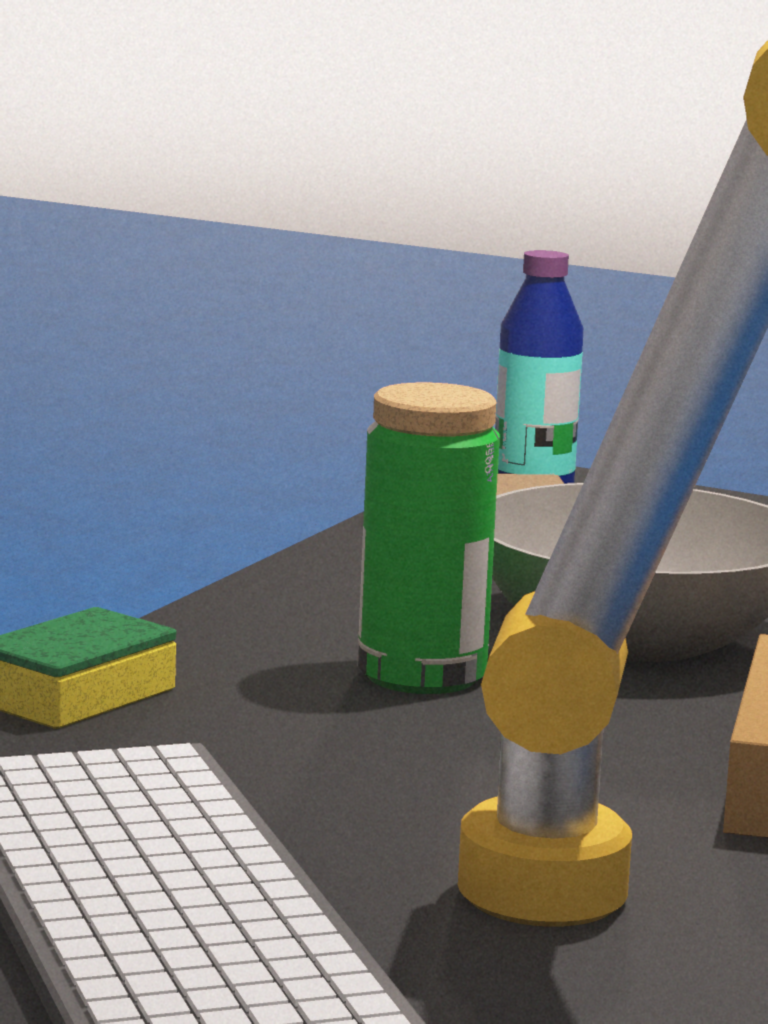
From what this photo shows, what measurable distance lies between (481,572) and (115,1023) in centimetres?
47.6

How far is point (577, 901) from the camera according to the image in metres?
1.154

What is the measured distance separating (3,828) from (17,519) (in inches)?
117.09

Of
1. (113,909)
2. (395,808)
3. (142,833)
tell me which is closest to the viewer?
(113,909)

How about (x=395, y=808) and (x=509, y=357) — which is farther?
(x=509, y=357)

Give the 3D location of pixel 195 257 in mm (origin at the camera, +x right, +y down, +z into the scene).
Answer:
(-438, -592, 6432)

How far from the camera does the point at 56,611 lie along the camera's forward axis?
3699mm

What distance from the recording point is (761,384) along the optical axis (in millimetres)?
5317

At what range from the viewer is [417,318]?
5820mm

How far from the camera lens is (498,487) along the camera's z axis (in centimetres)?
178.3

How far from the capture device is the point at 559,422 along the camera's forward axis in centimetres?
184.4

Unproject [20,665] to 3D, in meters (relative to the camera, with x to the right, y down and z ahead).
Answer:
(-0.180, 0.076, 1.374)

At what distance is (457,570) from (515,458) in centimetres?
43.3

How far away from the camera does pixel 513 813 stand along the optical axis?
3.820 ft

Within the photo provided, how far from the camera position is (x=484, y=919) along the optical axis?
1.163 m

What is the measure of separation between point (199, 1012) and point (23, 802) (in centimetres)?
22.4

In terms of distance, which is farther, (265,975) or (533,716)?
(533,716)

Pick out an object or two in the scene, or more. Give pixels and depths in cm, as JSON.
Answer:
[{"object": "sponge", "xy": [84, 666], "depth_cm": 137.4}, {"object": "bottle", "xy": [540, 373], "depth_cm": 183.2}]
